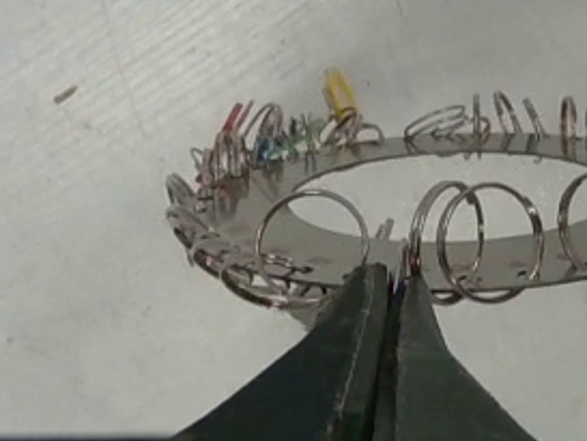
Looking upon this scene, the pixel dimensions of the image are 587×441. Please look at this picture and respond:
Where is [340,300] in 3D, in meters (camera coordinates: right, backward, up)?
(0.007, -0.128, -0.012)

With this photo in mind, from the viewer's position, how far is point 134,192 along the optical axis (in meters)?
0.414

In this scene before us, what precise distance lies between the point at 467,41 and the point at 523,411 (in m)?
0.195

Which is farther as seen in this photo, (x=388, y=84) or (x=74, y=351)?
(x=74, y=351)

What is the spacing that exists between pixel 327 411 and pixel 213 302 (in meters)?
0.343

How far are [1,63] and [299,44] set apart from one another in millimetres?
135

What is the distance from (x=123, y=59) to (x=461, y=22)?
156mm

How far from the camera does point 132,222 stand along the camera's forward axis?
16.47 inches

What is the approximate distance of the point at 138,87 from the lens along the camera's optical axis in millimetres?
401

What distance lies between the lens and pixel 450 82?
394mm

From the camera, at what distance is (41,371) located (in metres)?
0.440

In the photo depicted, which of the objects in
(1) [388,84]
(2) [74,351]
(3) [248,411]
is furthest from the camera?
(2) [74,351]

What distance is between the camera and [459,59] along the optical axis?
15.37 inches

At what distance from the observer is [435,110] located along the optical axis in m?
0.397

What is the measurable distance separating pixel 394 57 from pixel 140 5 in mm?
117

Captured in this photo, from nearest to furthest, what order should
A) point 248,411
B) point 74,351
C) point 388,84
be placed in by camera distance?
point 248,411 < point 388,84 < point 74,351

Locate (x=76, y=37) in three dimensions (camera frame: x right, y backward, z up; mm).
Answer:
(-97, -397, 83)

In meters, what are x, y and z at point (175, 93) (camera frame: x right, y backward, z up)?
(-0.053, -0.401, 0.059)

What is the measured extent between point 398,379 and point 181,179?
1.055 feet

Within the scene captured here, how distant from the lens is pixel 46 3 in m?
0.393

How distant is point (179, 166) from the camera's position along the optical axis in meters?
0.410

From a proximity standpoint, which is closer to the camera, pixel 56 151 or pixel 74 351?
pixel 56 151

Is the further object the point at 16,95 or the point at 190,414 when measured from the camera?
the point at 190,414
